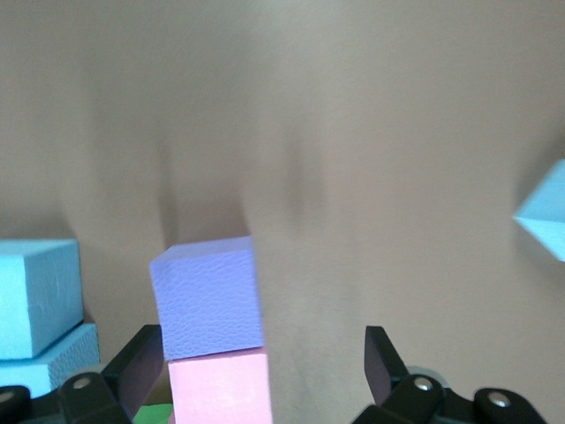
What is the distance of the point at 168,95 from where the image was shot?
0.245 m

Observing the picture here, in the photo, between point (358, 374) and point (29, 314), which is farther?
point (358, 374)

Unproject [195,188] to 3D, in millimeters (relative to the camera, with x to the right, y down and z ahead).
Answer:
(-66, -20, 252)

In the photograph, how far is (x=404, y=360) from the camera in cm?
27.7

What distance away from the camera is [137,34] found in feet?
0.785

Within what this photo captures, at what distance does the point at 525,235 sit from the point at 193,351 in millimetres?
268

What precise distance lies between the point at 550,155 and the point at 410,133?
0.118m

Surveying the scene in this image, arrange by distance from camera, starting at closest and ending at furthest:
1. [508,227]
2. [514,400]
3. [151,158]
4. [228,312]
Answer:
[514,400] → [228,312] → [151,158] → [508,227]

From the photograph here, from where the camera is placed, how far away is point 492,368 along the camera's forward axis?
11.19 inches

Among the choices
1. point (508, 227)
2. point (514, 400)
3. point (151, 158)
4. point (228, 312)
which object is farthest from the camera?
point (508, 227)

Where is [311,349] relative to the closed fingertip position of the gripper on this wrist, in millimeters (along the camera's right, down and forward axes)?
(31, 43, 106)

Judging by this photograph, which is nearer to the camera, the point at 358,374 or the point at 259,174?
the point at 259,174

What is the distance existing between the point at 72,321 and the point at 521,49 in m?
0.391

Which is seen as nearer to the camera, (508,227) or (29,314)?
(29,314)

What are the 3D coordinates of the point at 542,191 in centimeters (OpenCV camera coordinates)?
(20.4, -1.9, 26.9)

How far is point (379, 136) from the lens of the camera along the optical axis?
259 mm

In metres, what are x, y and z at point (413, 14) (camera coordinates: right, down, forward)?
(0.096, -0.150, 0.253)

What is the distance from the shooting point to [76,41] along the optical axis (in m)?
0.236

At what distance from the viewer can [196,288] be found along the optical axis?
0.188 metres

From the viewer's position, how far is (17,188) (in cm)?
24.2

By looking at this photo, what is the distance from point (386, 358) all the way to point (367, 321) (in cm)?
15.8

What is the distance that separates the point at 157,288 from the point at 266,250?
0.094 metres

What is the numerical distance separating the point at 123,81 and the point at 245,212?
0.127 meters

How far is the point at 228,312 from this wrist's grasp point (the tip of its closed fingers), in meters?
0.035

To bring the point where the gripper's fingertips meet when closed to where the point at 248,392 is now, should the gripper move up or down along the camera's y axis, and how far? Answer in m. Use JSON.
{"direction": "down", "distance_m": 0.038}

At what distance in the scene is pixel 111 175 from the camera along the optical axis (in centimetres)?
24.7

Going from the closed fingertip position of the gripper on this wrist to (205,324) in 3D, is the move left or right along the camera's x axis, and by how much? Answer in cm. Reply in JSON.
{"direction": "left", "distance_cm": 3.4}
